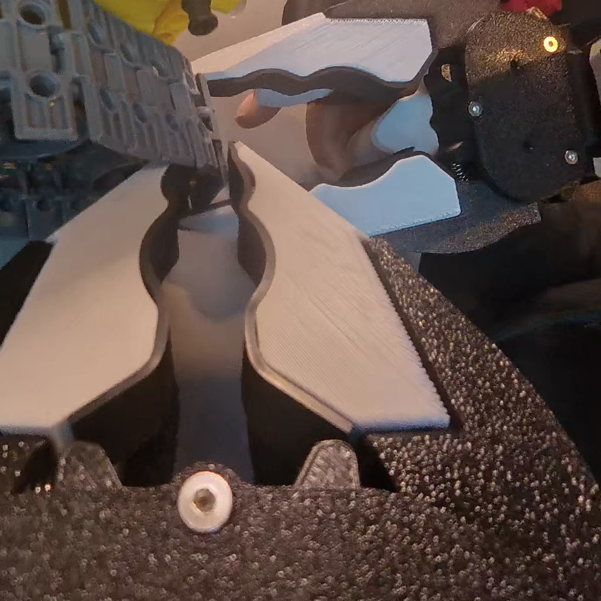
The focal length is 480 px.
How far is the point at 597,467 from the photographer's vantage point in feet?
0.836

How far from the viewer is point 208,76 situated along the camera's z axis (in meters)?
0.144

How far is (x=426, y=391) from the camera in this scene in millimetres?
77

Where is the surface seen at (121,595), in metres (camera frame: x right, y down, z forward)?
(-0.018, 0.027, 0.050)

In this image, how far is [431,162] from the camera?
17.6cm

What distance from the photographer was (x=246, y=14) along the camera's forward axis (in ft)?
0.852

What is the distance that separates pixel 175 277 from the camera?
189mm

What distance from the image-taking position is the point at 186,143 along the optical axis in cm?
11.4

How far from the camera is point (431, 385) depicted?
0.253 ft

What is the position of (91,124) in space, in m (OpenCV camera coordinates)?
(-0.041, -0.034, 0.083)

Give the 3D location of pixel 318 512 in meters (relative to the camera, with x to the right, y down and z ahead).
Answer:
(0.001, 0.021, 0.058)

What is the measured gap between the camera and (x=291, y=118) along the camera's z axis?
10.72 inches
